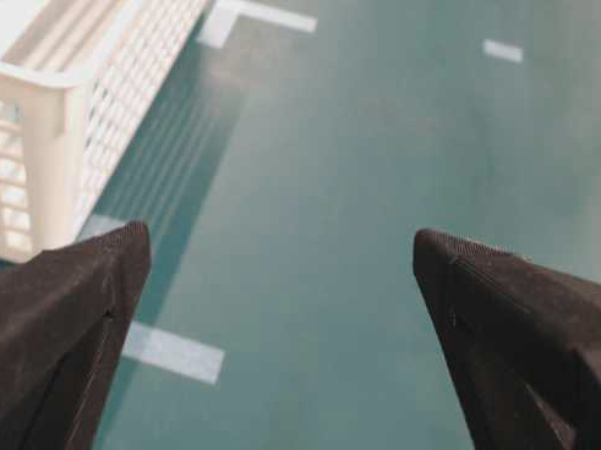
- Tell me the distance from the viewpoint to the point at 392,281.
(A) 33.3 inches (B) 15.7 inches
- B
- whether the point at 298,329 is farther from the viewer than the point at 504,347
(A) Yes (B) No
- A
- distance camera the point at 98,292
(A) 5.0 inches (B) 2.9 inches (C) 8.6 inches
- A
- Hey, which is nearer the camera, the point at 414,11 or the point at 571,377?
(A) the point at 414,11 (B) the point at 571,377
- B
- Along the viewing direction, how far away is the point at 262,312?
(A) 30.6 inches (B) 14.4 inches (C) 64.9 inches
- B
